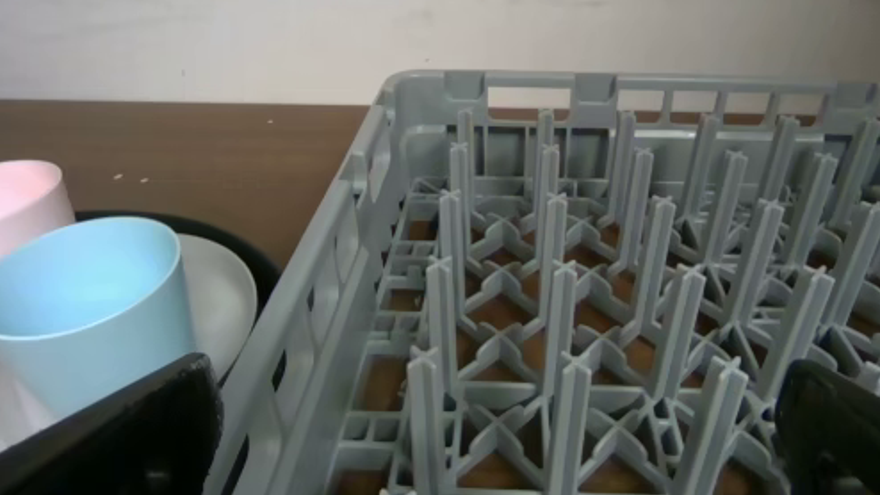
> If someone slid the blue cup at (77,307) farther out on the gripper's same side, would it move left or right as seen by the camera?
Left
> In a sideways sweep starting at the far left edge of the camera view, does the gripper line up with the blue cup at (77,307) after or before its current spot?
Before
